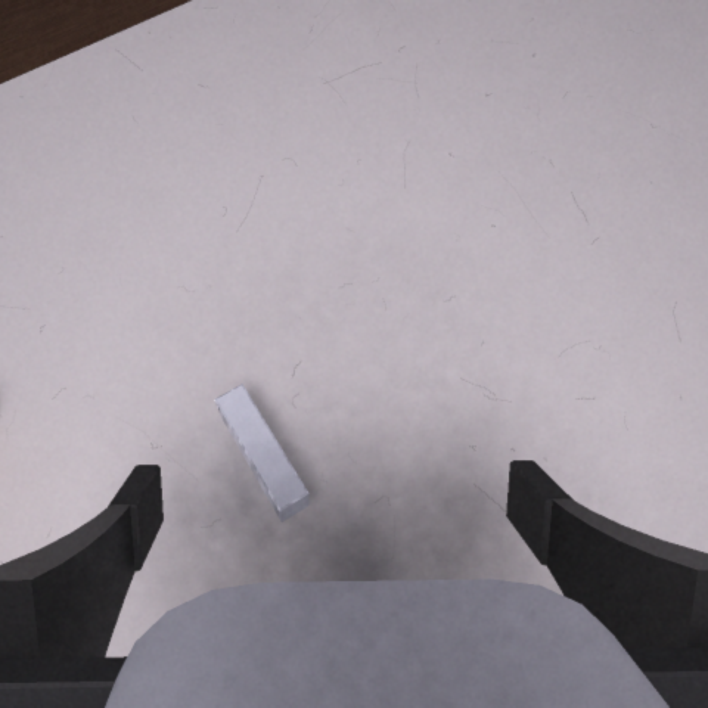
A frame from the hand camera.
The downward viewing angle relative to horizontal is 65 deg.
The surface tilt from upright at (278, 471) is 90 deg.
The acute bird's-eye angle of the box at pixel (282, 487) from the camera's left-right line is 57 deg.
